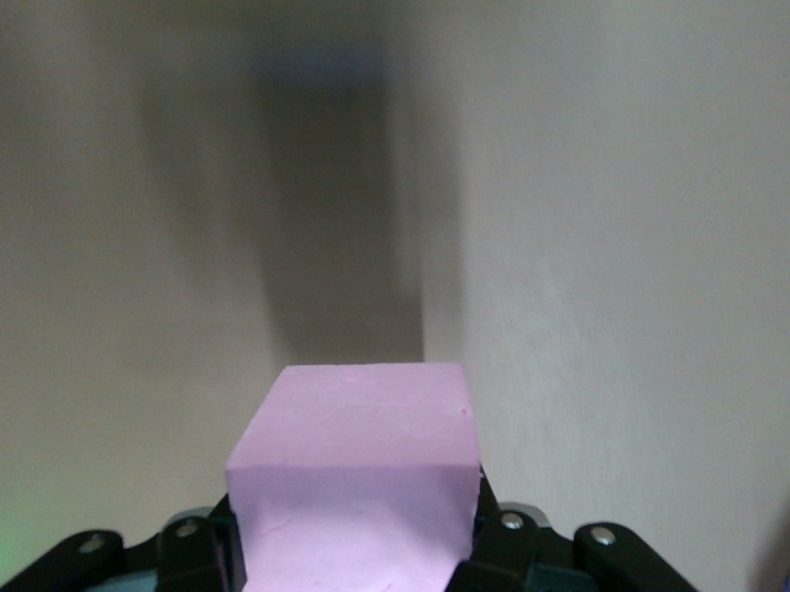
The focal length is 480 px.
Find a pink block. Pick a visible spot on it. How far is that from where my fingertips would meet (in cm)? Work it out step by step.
Where the fingertips would meet: at (366, 471), depth ≈ 16.4 cm
Pink block: at (354, 463), depth ≈ 11.2 cm
Ahead = object depth - fingertip depth = 11.2 - 16.4 = -5.2 cm
Right of the fingertips ≈ 0.1 cm
Down from the fingertips ≈ -2.1 cm
Straight-line distance = sqrt(ahead^2 + right^2 + down^2) = sqrt((-5.2)^2 + 0.1^2 + (-2.1)^2) = 5.6 cm
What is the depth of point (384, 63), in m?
0.213
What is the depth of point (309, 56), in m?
0.215
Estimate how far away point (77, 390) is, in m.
0.253
